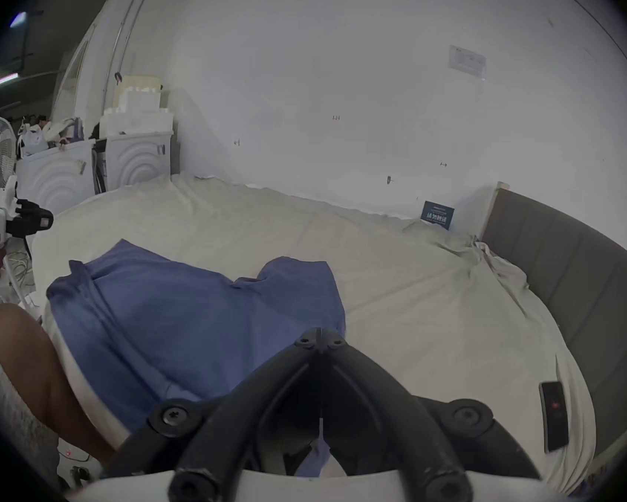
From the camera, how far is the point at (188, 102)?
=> roughly 117.7 centimetres
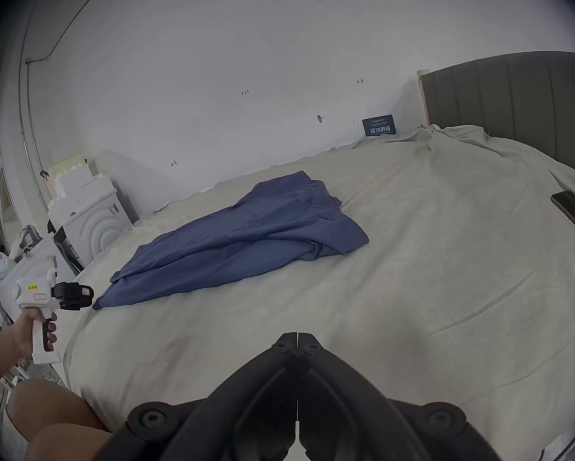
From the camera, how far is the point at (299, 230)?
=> roughly 29.0 centimetres
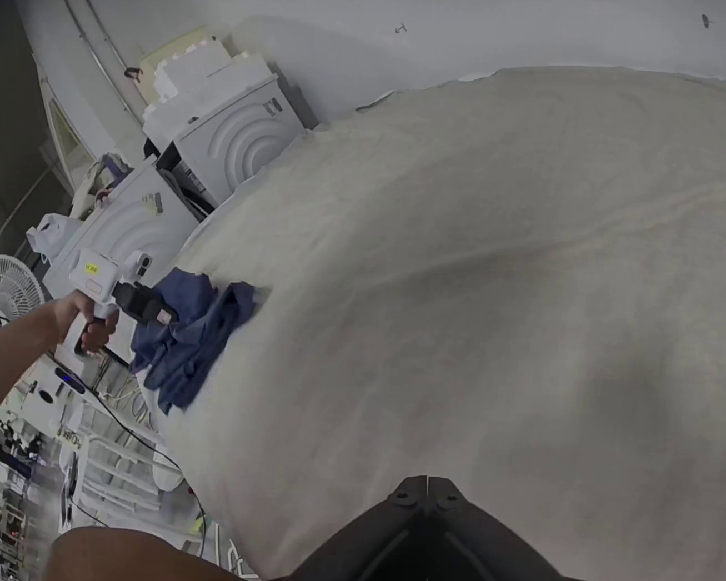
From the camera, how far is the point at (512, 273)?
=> roughly 20.3 centimetres
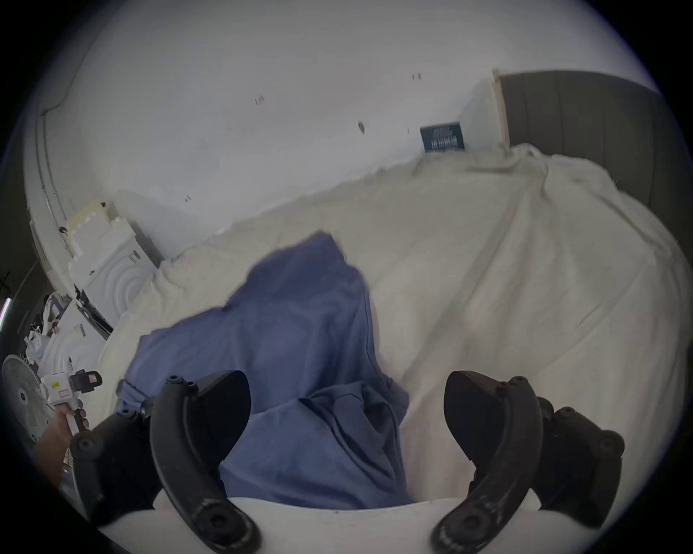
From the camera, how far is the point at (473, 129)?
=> roughly 58.4 centimetres
